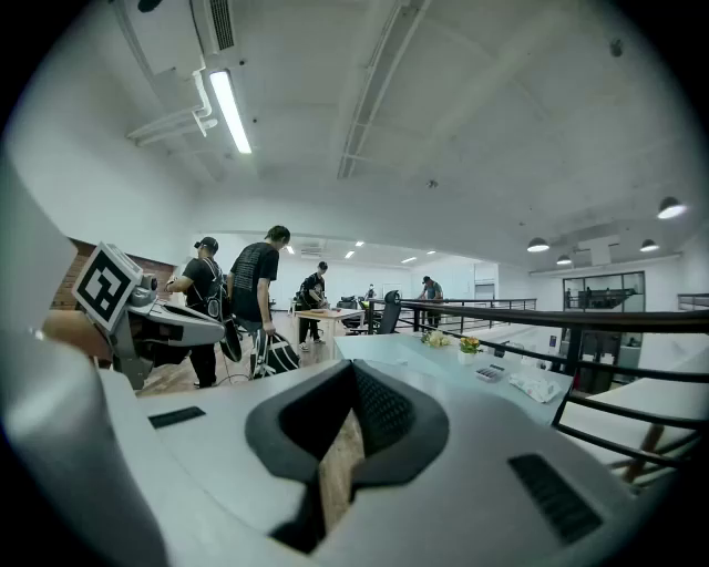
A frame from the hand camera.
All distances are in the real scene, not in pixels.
Measure the point at <362, 237> to the point at <465, 331>, straight line.
Answer: Approximately 3.54m.
Which object has the greater depth, the point at <362, 237> or the point at <465, 331>?
Answer: the point at <465, 331>
how far away is the point at <261, 148> from the camera in this shot
Answer: About 2.10m from the camera.
